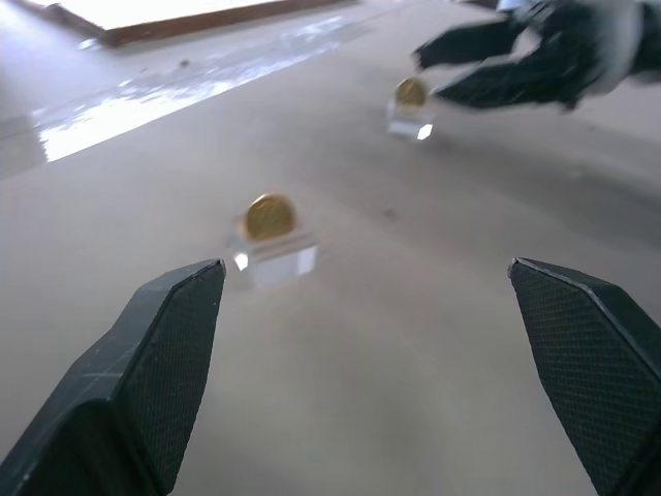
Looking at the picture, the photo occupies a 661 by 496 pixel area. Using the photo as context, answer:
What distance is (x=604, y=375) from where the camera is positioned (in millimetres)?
67

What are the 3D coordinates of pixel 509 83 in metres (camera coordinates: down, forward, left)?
(-0.100, 0.245, -0.108)

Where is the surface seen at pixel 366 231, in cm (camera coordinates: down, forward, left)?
(-0.9, 22.1, -1.9)

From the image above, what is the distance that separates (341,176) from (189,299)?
19.3cm

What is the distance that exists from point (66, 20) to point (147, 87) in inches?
5.88

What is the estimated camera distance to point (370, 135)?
0.305m

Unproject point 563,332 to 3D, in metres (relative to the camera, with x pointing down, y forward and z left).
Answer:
(0.017, 0.080, -0.046)

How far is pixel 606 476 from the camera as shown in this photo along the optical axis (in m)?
0.066

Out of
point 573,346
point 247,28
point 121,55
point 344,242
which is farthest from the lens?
point 247,28

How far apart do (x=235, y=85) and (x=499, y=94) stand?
0.675 feet

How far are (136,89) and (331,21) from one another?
30.4cm

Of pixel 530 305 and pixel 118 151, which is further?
pixel 118 151

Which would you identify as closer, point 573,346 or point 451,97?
point 573,346

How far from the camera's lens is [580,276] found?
0.080 meters

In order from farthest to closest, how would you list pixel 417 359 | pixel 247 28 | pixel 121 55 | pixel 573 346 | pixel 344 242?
1. pixel 247 28
2. pixel 121 55
3. pixel 344 242
4. pixel 417 359
5. pixel 573 346

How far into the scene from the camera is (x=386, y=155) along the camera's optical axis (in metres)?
0.288

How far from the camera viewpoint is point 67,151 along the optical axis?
0.769ft

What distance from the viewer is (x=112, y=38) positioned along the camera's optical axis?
35.2 cm

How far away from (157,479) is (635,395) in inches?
2.93

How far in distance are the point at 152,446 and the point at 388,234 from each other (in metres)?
0.176

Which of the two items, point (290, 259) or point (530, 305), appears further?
point (290, 259)

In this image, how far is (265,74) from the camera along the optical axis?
361 millimetres

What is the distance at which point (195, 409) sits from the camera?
7.8 cm
